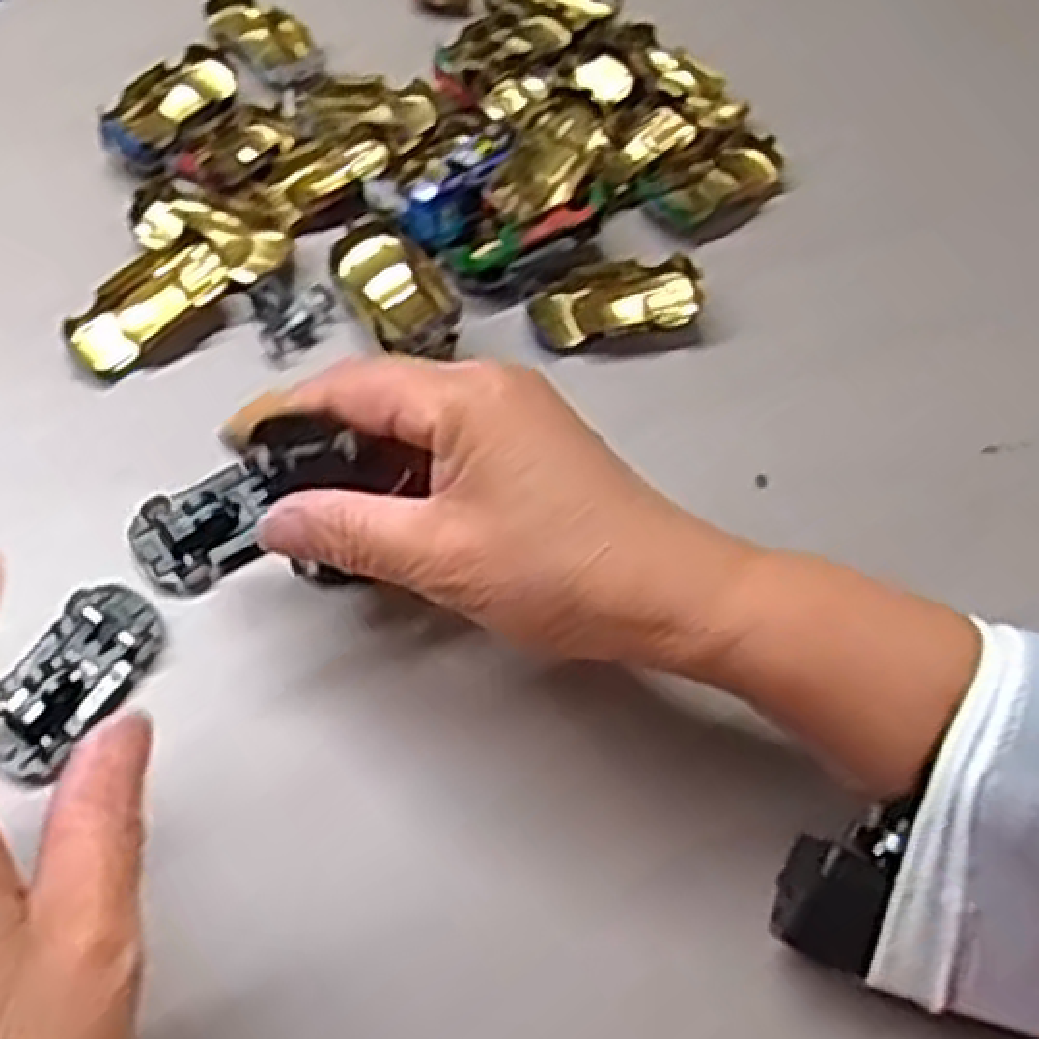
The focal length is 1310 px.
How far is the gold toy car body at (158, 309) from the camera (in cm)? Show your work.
Opposite edges: (67, 352), (227, 270)
Actual span ~ 6.5 cm
Span in pixels = sqrt((227 - 67)**2 + (352 - 270)**2) = 180 px
Distance from the camera = focal length * actual span / span in pixels = 1310 * 6.5 / 180 = 47.3 cm
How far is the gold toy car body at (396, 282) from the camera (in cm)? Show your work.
Opposite edges: (344, 236), (453, 356)
Actual span ~ 5.9 cm
Span in pixels = sqrt((453 - 344)**2 + (356 - 236)**2) = 162 px
Distance from the camera = focal length * actual span / span in pixels = 1310 * 5.9 / 162 = 47.7 cm
